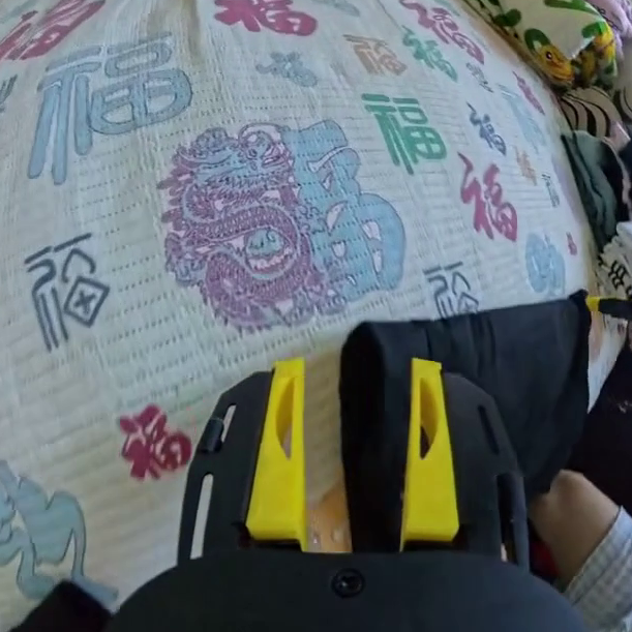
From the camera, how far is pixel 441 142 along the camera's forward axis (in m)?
0.347

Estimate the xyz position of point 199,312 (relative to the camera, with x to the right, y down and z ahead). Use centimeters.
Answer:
(-9.1, -0.4, 21.9)

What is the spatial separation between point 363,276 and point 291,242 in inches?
2.94

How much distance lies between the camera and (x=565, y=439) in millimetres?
402

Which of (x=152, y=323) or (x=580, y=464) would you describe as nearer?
(x=152, y=323)

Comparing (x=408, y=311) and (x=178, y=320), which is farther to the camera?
(x=408, y=311)

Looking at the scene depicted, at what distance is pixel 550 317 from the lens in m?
0.389

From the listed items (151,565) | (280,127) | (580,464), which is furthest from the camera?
(580,464)

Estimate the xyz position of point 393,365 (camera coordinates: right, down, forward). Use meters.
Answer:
(0.063, 0.040, 0.228)

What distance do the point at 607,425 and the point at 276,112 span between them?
125.1cm

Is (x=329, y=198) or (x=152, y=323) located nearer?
(x=152, y=323)

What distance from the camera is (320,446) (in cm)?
24.1

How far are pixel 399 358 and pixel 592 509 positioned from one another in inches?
24.99

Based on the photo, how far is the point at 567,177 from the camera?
57.8cm

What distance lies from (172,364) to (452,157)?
1.372ft

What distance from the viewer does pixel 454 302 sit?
31.5 centimetres

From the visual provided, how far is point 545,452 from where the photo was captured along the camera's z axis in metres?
0.383

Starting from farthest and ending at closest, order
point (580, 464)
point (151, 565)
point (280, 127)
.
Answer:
point (580, 464) > point (280, 127) > point (151, 565)

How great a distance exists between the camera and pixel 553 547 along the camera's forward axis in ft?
1.147

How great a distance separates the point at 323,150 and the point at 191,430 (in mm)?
284

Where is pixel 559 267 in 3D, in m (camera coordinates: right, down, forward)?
(0.477, -0.115, 0.449)

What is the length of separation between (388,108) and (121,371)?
1.332 ft

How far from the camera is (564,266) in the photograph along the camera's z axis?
46.3 centimetres
